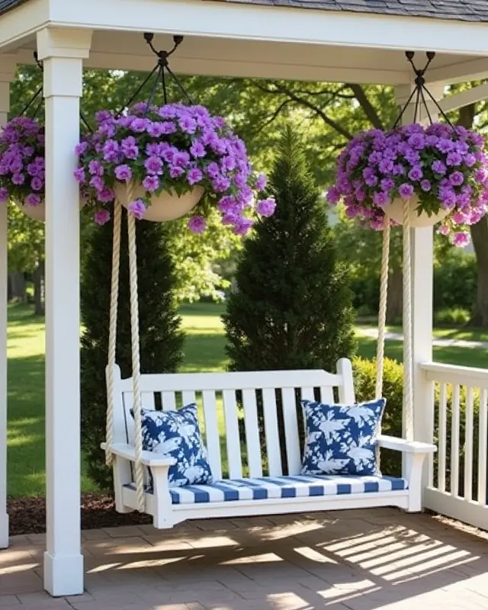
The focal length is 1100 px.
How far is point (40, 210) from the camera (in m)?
5.340
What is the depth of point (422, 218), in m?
5.617
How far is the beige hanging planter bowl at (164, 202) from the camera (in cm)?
476.6
